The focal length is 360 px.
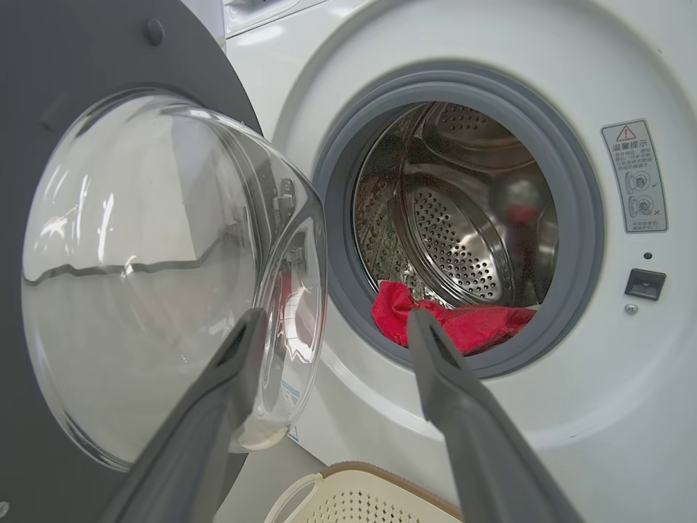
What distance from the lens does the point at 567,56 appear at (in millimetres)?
261

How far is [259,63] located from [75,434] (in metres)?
0.42

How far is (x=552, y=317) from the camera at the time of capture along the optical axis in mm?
314

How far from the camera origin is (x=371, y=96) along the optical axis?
368mm

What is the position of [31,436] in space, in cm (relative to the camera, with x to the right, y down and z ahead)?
(-14.1, 7.8, 14.1)

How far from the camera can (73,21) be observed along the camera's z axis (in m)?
0.17

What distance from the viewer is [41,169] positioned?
15.3 centimetres

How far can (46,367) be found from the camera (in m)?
0.15

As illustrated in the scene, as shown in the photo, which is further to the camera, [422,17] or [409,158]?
[409,158]

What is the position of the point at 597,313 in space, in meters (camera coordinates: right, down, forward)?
(0.200, 0.042, 0.295)

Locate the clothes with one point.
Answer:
(450, 322)

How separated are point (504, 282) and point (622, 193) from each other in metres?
0.44

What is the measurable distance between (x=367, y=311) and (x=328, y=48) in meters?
0.32

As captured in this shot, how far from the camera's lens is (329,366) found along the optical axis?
1.709 feet

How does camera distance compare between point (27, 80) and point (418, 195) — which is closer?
point (27, 80)

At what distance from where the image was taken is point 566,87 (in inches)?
10.52

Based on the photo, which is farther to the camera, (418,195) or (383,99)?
(418,195)

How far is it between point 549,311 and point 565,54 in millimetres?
195
